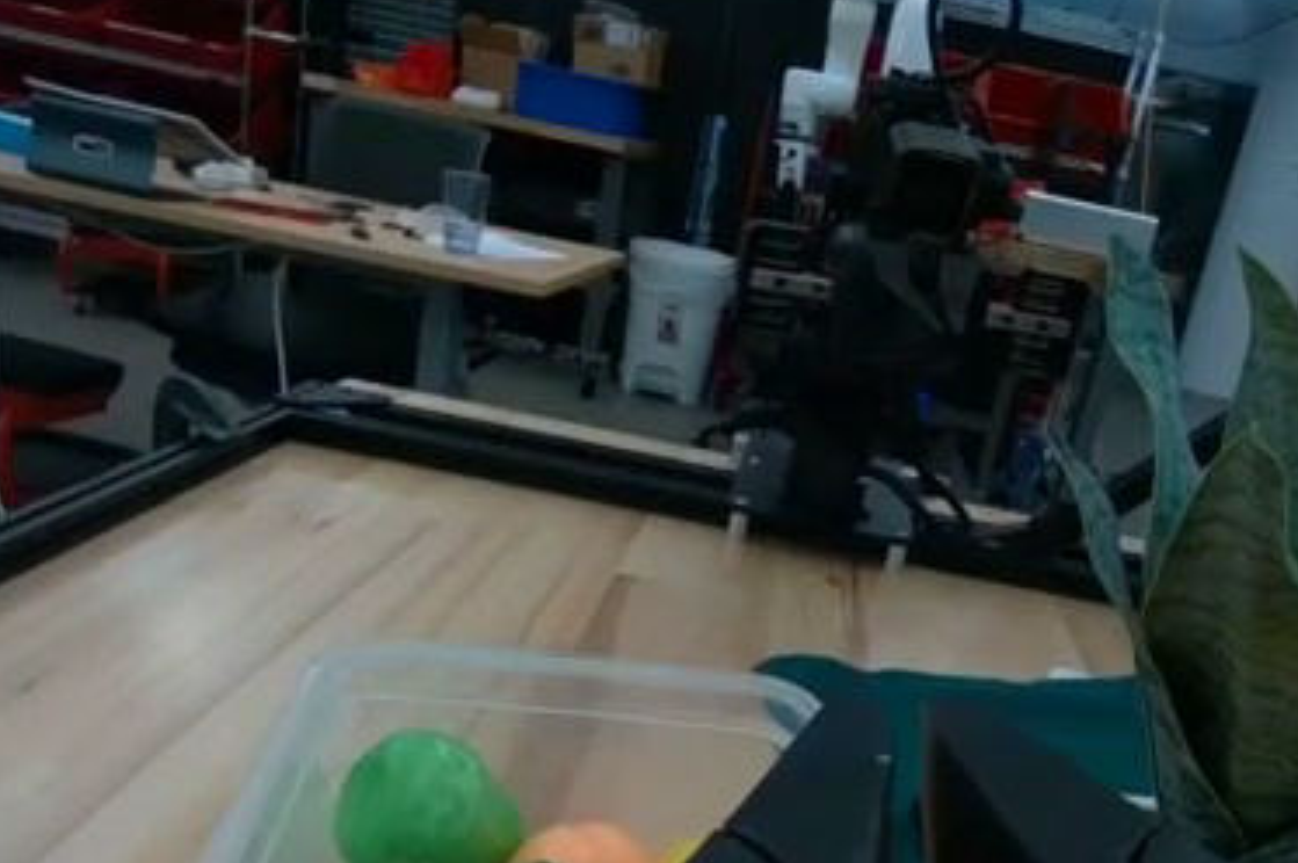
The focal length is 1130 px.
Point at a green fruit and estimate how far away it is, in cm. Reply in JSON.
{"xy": [429, 819], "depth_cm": 33.7}
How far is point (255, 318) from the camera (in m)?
2.72
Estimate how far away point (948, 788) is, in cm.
9.2
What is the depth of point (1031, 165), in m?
4.06
